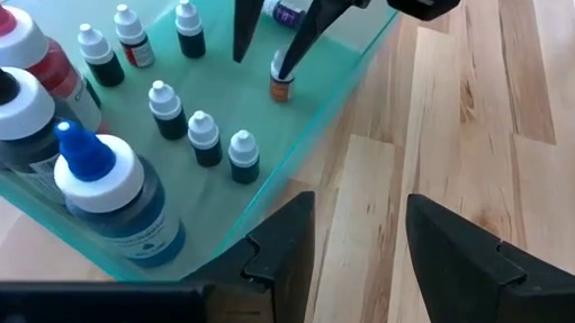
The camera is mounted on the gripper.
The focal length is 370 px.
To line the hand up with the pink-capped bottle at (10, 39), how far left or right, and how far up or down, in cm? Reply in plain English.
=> Translate 14.7cm left and 4.7cm up.
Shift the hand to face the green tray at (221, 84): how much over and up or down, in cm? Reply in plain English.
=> Translate 9.8cm left and 0.6cm up.
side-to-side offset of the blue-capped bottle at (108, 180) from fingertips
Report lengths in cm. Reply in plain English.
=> Close to 9.2cm left.
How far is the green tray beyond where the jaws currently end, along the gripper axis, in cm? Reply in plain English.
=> 18.2cm ahead.
